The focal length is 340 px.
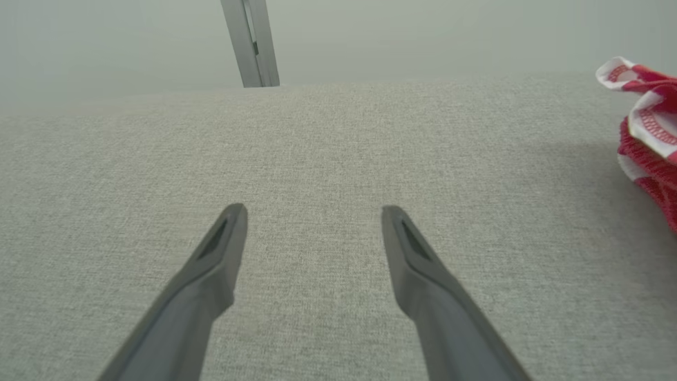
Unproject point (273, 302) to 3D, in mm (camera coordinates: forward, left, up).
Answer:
(166, 32, -55)

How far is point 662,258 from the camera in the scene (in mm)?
182

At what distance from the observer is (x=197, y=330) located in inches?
2.69

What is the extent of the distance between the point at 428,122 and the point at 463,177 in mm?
72

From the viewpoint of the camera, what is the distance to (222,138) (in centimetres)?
27.9

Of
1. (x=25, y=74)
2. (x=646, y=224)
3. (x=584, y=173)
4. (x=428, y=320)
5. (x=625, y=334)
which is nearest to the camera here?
(x=428, y=320)

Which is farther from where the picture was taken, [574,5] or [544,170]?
[574,5]

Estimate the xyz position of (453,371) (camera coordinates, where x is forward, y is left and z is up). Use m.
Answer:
(0.066, -0.021, -0.034)

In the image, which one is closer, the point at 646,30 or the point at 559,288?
the point at 559,288

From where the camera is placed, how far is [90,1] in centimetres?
57.0

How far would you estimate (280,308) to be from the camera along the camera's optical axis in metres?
0.164

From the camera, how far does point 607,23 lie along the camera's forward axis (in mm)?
592

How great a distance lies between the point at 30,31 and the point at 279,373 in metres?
0.847

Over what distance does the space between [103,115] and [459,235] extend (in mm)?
367

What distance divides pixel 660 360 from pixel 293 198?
0.186m

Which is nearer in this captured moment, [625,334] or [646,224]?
[625,334]

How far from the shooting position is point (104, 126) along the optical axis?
31.5 cm

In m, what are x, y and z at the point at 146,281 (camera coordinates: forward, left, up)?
(0.176, 0.105, -0.050)

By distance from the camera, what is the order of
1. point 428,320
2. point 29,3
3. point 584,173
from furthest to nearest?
point 29,3 > point 584,173 > point 428,320

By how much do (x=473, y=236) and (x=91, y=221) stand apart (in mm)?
238

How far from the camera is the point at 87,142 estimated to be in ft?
0.960

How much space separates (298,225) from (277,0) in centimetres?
52.0

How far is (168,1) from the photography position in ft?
1.885
